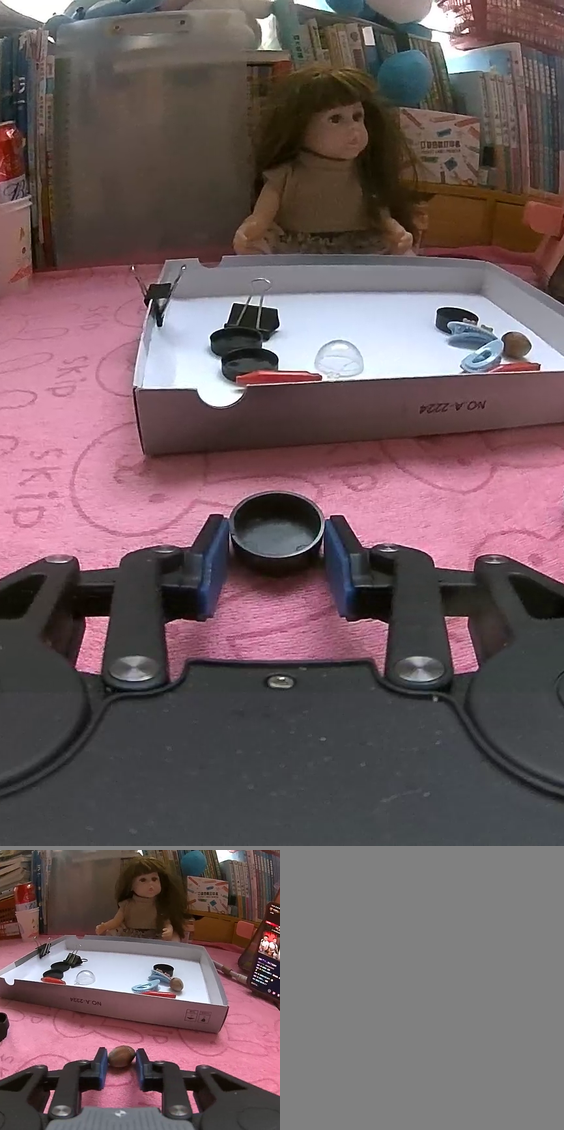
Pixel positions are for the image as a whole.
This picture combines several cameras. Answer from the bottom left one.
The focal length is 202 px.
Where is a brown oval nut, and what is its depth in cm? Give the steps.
Pixel: (121, 1056)
Endpoints: (121, 1045), (122, 1068)
Apparent size = √((122 − 121)² + (1068 − 1045)²) = 23 px
Physical size ≈ 1.8 cm
Depth = focal length × physical size ÷ apparent size = 202 × 1.8 ÷ 23 = 15.8 cm
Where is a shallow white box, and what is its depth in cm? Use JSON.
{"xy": [177, 1018], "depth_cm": 20.2}
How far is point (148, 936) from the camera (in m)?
0.46
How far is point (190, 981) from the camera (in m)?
0.30
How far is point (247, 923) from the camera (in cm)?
34.0
